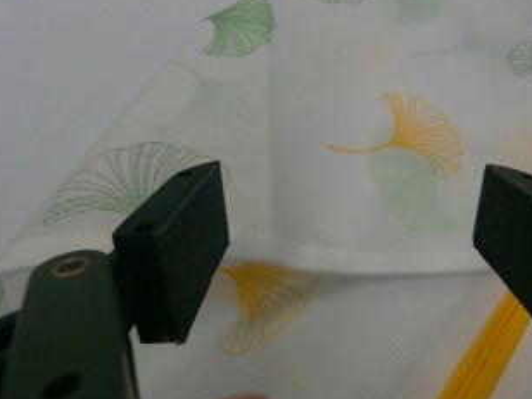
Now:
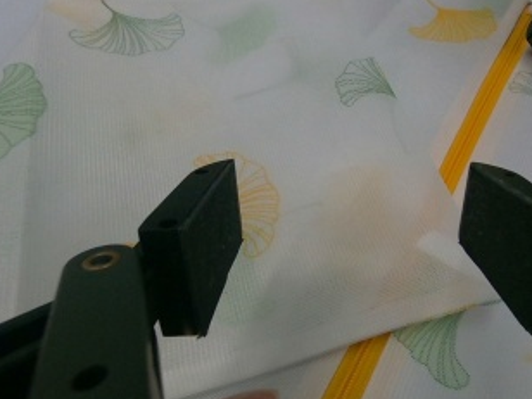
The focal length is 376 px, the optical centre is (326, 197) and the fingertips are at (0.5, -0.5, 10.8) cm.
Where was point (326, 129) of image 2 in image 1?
[500, 92]
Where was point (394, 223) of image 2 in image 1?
out of view
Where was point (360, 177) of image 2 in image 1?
out of view
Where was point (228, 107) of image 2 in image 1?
[409, 60]
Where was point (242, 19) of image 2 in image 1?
out of view
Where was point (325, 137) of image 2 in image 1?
[499, 98]
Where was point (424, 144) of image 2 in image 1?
out of view
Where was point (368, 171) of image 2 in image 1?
out of view
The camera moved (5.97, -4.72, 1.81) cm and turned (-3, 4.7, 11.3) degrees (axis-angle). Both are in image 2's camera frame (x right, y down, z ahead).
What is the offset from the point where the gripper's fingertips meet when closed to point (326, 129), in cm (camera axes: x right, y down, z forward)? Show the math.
Match in image 1: (500, 92)
Lens distortion: small
Without the rotation = (500, 92) rotated by (3, -4.7, -11.3) degrees = (442, 45)
Disparity in x = 442 - 326 = 116 px
Pixels from centre = 442 - 326 = 116 px
Depth = (focal length * move right - pixels from centre * move ahead) / disparity = (376 * 5.97 - 116 * 1.81) / 116 = (2244.72 - 209.96) / 116 = 2034.76 / 116 = 17.5 cm
Right of the camera = (x - centre x) * depth / focal length = (326 - 326) * 17.5 / 376 = 0.0 cm
Down from the camera = (y - centre y) * depth / focal length = (129 - 197) * 17.5 / 376 = -3.2 cm
Offset = (right, down, depth) - fingertips = (0.0, -3.2, 17.5) - (0.5, -0.5, 10.8) = (-0.5, -2.7, 6.7) cm
Between the fingers? no
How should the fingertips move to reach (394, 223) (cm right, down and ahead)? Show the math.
Match in image 1: out of view, so can't triangulate
Depth by eye ~ 15.2 cm
Right of the camera = (x - centre x) * depth / focal length = (394 - 326) * 15.2 / 376 = 2.7 cm
Down from the camera = (y - centre y) * depth / focal length = (223 - 197) * 15.2 / 376 = 1.1 cm
Offset = (right, down, depth) - fingertips = (2.7, 1.1, 15.2) - (0.5, -0.5, 10.8) = (2.2, 1.6, 4.4) cm
Between the fingers? no
